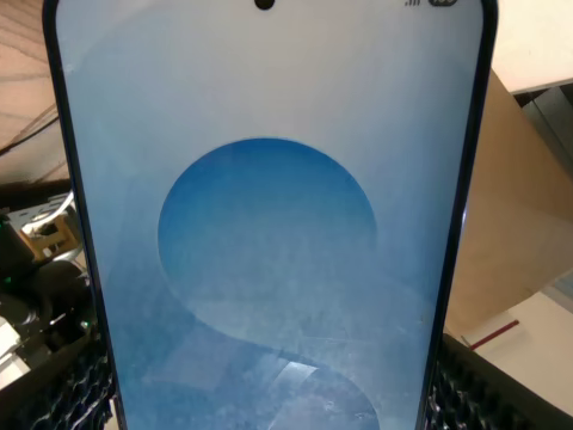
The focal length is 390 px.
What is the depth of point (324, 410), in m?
0.093
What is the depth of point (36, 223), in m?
0.494
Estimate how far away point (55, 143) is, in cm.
44.8
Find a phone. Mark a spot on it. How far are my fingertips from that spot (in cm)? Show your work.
Where the fingertips would meet: at (267, 352), depth ≈ 9.5 cm
Phone: at (272, 118), depth ≈ 7.1 cm
Forward = object depth - fingertip depth = 7.1 - 9.5 = -2.4 cm
Right of the fingertips ≈ 0.1 cm
Down from the fingertips ≈ -5.1 cm
Distance = √(forward² + right² + down²) = √((-2.4)² + 0.1² + (-5.1)²) = 5.6 cm
